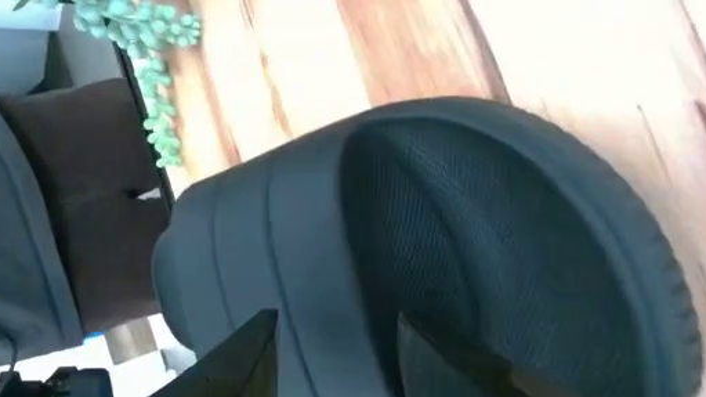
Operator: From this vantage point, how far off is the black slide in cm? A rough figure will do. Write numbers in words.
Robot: Eleven centimetres
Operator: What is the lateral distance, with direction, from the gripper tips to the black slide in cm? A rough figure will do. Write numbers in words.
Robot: Right by two centimetres
